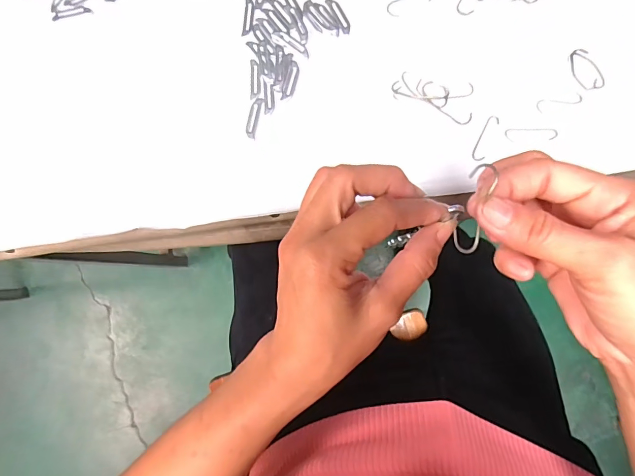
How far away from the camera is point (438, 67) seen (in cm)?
35.2

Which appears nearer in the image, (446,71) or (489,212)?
(489,212)

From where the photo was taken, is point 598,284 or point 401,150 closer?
point 598,284

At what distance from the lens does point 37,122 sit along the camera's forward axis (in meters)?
0.418

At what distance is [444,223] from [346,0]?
273 millimetres

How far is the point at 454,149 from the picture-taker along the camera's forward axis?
34.7 cm

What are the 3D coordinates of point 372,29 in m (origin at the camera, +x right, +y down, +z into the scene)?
(0.051, -0.193, 0.363)

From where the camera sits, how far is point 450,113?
0.350m

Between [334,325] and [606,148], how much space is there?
0.994ft

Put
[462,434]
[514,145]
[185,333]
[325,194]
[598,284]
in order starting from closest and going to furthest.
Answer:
[598,284] → [325,194] → [462,434] → [514,145] → [185,333]

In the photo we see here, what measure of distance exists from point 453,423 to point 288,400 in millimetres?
154

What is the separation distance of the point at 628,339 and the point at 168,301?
1.131 metres

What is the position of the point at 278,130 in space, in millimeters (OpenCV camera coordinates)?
(-36, -100, 363)

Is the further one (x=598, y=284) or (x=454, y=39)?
(x=454, y=39)

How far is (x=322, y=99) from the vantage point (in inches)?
14.25

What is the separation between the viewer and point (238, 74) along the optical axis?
0.364 metres

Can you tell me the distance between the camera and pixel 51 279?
3.789 feet

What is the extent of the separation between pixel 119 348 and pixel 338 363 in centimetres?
113.7

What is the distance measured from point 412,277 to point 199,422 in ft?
0.494

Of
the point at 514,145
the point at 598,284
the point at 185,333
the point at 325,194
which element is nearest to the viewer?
the point at 598,284

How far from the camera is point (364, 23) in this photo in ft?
1.194

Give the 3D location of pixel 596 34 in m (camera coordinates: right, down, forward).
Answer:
(0.245, -0.179, 0.347)

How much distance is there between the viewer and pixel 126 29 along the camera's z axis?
37.9 centimetres
